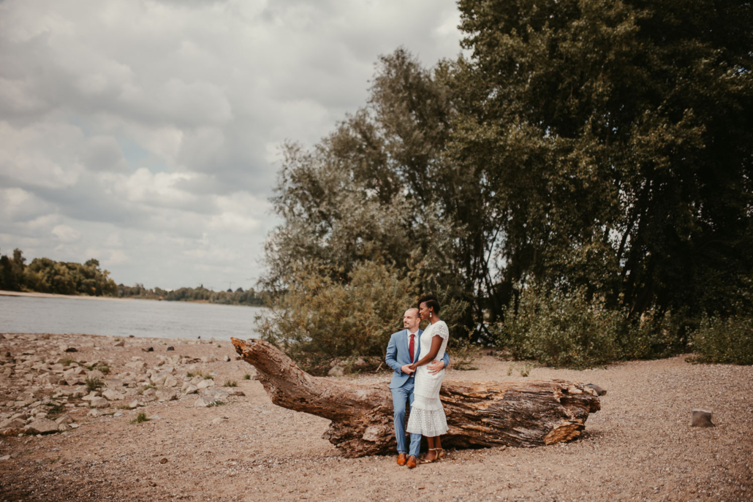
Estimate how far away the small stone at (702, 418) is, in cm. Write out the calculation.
Opposite edges: (690, 424), (714, 424)
Real size ~ 35.0 cm
Size in pixels = 714 - 690 = 24 px
Focal length ~ 430 px
Depth = focal length * real size / size in pixels = 430 * 35.0 / 24 = 627.1 cm
